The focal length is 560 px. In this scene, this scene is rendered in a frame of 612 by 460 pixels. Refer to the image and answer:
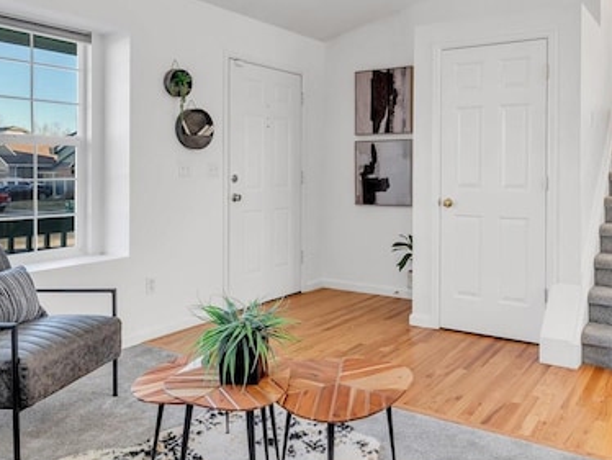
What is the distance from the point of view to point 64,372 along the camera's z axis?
2595 mm

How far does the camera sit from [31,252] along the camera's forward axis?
3.64 metres

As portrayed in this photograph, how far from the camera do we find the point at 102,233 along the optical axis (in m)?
3.92

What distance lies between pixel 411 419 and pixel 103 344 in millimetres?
1478

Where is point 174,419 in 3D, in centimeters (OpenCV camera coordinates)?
(-58, 84, 273)

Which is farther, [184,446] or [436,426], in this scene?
[436,426]

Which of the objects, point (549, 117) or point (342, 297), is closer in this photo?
point (549, 117)

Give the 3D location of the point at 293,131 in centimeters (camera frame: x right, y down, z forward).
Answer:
(-10, -90, 506)

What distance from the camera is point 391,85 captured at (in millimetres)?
4828

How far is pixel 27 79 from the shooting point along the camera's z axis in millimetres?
3506

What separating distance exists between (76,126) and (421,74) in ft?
7.85

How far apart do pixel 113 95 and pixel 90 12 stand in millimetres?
557

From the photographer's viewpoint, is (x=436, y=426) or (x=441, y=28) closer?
(x=436, y=426)

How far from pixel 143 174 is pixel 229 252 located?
1.01 metres

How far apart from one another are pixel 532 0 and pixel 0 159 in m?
3.86

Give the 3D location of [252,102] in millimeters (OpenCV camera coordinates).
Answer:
(-429, -1056, 4606)

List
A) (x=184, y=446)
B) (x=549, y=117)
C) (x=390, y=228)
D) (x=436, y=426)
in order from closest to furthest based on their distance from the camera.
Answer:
(x=184, y=446)
(x=436, y=426)
(x=549, y=117)
(x=390, y=228)

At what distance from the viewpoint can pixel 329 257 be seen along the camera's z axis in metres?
5.44

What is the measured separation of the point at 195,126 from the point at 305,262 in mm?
1788

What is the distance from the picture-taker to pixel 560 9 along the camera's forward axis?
3379mm

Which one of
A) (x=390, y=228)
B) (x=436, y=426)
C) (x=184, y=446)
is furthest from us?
(x=390, y=228)

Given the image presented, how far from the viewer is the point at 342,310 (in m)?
4.67

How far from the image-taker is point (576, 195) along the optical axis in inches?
135
